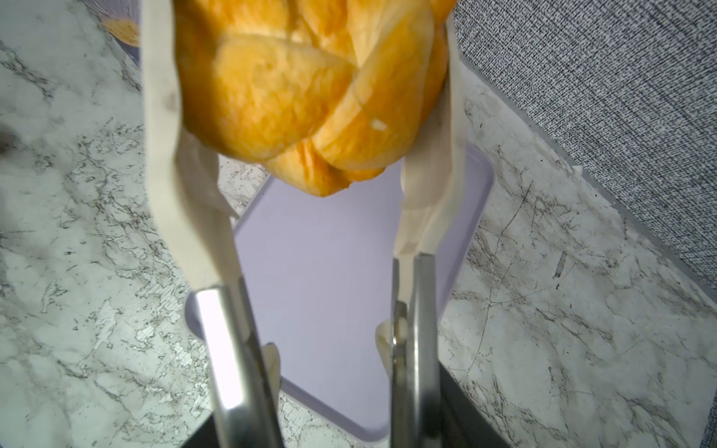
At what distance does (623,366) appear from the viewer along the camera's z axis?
0.35 m

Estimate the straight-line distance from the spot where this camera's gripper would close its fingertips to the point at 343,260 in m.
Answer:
0.22

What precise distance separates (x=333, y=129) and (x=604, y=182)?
569 mm

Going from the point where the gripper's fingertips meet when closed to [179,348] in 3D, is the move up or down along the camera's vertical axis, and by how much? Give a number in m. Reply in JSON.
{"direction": "down", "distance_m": 0.084}

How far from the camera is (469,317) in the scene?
0.33m

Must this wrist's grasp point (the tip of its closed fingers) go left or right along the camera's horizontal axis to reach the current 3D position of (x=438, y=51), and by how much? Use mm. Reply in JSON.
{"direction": "right", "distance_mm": 25}

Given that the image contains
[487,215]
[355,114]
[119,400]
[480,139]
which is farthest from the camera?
[480,139]

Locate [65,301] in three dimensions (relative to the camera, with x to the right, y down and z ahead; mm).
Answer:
(-297, 85, 263)

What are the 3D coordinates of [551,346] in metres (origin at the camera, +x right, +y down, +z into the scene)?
(0.276, 0.167, 0.340)

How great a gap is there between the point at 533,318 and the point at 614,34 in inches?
14.05

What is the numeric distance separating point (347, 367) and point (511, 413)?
0.709 feet

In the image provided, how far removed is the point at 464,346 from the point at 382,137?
0.34 metres

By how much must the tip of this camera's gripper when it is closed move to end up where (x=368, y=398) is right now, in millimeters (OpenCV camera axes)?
(25, 145, 192)

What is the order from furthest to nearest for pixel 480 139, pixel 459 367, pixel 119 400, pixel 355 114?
pixel 480 139, pixel 459 367, pixel 119 400, pixel 355 114

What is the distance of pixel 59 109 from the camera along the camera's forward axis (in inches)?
11.88

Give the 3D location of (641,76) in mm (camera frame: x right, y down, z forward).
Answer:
(381, -168, 325)

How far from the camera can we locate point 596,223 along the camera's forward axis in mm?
395

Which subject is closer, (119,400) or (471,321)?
(119,400)

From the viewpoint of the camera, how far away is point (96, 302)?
0.877ft

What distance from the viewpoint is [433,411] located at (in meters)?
0.06

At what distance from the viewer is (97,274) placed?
273 mm

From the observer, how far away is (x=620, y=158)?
0.40 meters

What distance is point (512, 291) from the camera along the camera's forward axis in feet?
1.14

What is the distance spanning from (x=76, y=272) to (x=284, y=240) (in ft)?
0.72

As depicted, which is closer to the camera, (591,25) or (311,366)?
(311,366)

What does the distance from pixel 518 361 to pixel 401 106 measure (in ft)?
1.29

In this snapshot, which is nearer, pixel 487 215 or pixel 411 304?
pixel 411 304
